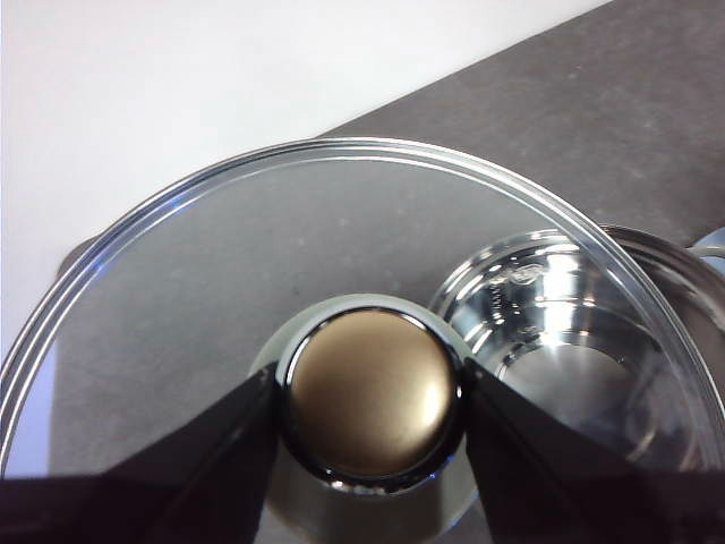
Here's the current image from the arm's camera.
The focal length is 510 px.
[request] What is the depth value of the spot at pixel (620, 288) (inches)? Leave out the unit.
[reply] 6.7
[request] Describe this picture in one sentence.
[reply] A dark gripper holds a clear, round lid by its bronze-coloured knob above a grey surface, with a shiny metal pot visible on the right.
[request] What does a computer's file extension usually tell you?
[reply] It usually tells you what type of file it is.
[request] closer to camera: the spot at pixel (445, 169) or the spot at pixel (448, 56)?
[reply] spot at pixel (445, 169)
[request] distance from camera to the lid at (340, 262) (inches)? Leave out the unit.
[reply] 25.9
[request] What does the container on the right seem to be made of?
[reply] It seems to be made of shiny metal, such as stainless steel.
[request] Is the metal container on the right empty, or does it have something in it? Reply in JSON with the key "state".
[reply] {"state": "empty"}
